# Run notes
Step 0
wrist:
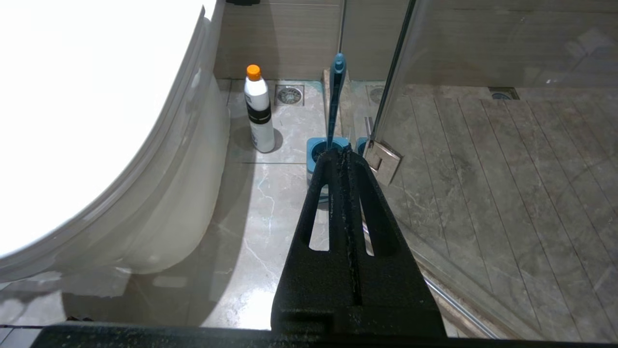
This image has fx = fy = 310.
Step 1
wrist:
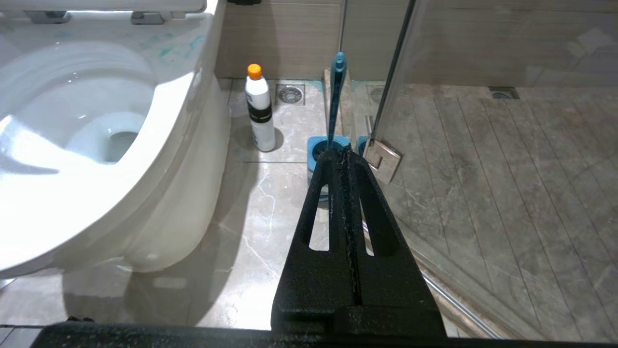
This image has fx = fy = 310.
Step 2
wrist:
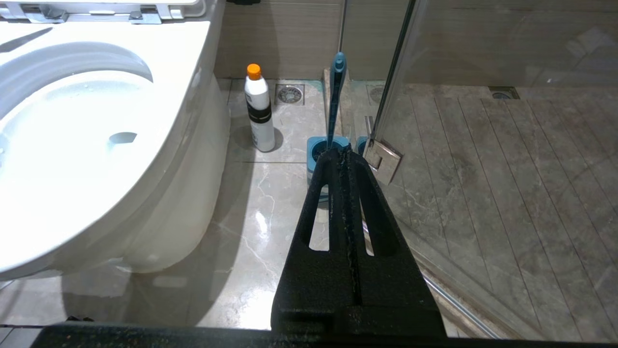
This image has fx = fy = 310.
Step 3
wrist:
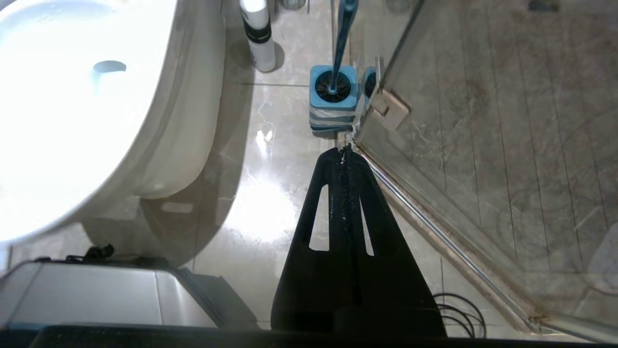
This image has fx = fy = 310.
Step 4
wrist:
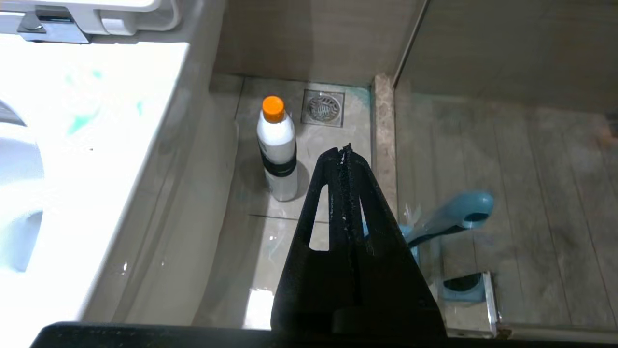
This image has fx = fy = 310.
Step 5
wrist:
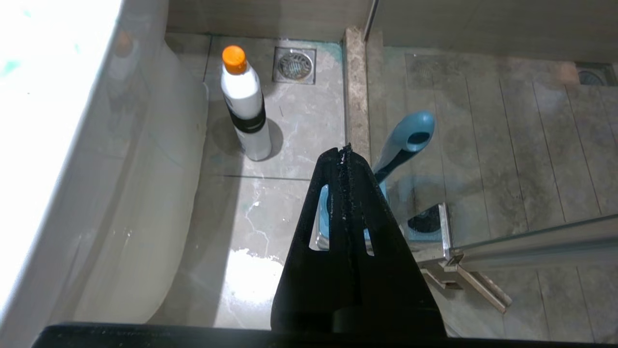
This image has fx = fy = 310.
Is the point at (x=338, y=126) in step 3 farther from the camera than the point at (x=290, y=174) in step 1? Nope.
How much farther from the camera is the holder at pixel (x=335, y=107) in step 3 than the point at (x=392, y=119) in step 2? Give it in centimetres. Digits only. 20.7
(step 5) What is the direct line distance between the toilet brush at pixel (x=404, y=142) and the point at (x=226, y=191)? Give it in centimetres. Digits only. 49.1
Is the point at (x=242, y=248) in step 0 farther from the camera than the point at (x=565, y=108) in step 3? Yep.
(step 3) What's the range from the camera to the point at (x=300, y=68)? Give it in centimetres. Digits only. 88.0
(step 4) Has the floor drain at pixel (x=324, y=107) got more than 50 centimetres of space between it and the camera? Yep.
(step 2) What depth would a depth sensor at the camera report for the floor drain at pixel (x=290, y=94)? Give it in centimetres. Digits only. 108.3
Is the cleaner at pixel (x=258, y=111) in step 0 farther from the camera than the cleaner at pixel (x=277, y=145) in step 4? Yep.
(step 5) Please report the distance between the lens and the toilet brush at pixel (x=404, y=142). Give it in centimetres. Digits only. 21.9
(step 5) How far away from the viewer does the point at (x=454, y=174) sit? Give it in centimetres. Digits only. 67.2
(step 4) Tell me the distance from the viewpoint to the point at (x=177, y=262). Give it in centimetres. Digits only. 48.2
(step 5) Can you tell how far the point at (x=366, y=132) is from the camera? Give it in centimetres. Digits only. 66.3
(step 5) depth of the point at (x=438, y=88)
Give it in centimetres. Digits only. 74.5
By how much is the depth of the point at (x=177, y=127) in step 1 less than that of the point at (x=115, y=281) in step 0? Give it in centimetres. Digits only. 25.8
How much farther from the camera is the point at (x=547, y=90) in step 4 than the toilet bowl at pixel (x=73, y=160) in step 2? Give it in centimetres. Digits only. 11.6
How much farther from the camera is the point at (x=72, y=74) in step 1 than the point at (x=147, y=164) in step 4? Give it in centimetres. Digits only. 35.3
